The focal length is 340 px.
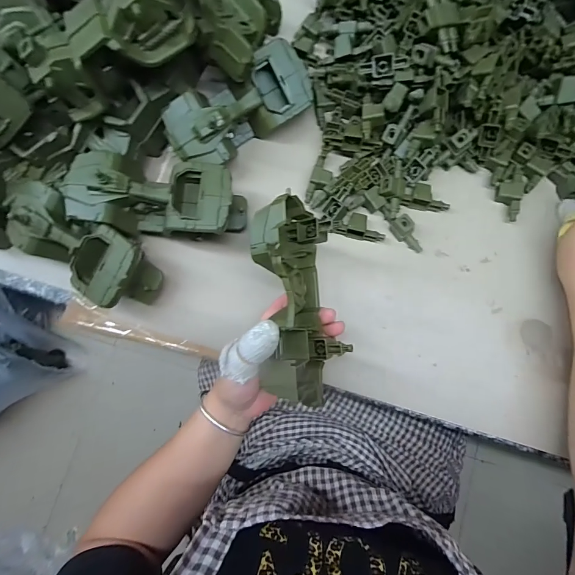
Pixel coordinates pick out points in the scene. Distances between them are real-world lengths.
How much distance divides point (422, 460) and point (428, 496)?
0.050m

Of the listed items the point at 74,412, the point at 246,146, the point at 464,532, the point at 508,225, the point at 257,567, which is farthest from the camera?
the point at 74,412

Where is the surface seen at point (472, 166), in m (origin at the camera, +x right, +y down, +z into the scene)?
(0.223, -0.145, 0.411)

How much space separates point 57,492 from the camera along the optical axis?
3.648 ft

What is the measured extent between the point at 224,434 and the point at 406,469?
315 mm

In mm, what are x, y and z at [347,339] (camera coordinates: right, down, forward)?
(70, 60, 393)

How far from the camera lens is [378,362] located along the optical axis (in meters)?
0.384

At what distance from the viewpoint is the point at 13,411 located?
1.116 meters

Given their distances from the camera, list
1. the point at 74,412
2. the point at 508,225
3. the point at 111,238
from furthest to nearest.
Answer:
the point at 74,412 → the point at 508,225 → the point at 111,238

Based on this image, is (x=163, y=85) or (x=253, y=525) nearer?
(x=253, y=525)

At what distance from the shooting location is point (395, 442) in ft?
1.633

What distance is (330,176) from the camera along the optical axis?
42.4cm

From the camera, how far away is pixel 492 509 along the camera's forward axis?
37.13 inches

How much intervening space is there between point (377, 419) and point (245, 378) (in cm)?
30.6

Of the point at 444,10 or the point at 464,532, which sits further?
the point at 464,532

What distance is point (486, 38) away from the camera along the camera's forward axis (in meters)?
0.379

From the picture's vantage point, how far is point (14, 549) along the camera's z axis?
3.416 feet

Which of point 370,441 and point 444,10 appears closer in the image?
point 444,10

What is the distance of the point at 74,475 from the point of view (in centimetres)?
113.7

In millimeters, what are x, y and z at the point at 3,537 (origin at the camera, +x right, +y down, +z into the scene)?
(-879, 776, 1054)

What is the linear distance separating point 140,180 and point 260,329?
0.954ft

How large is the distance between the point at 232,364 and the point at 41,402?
46.38 inches

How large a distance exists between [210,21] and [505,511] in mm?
1259
